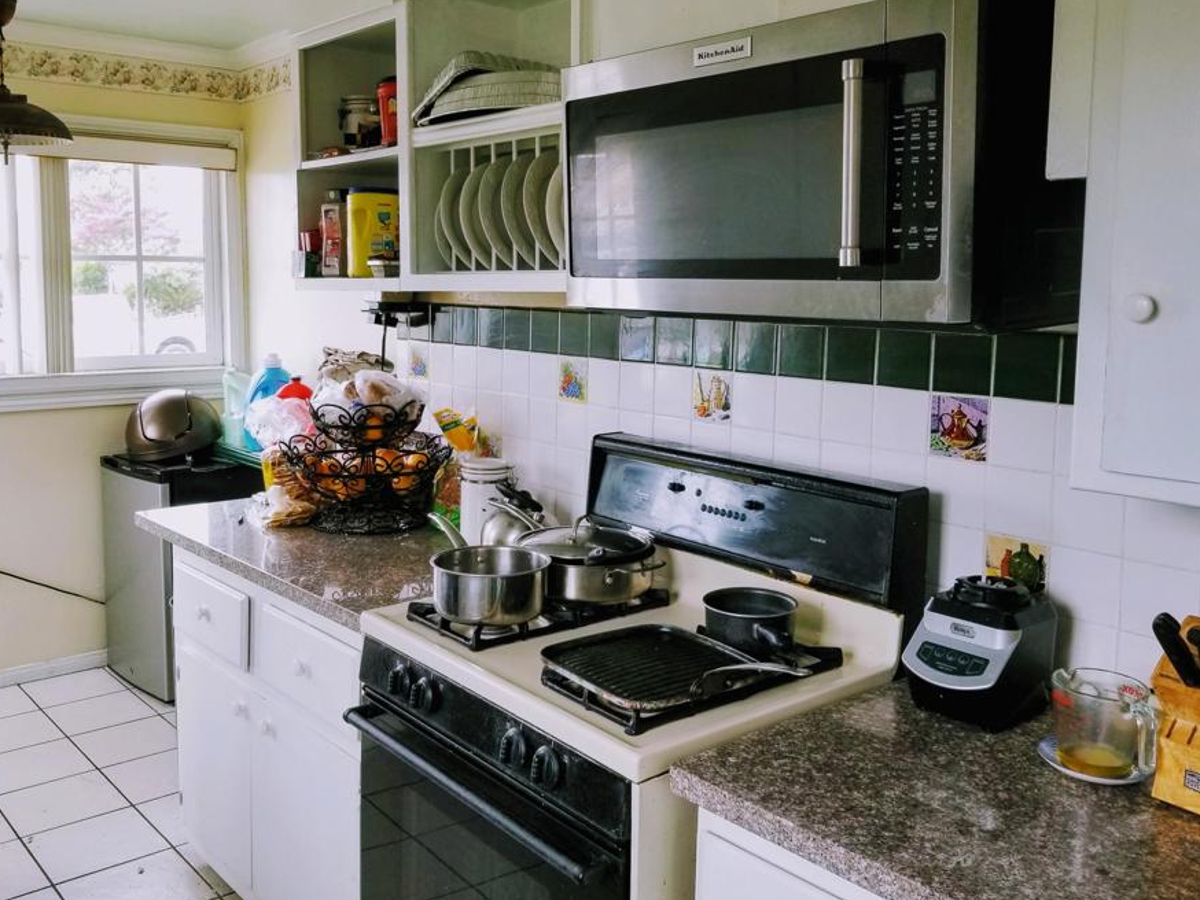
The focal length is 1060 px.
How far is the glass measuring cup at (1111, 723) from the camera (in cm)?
142.5
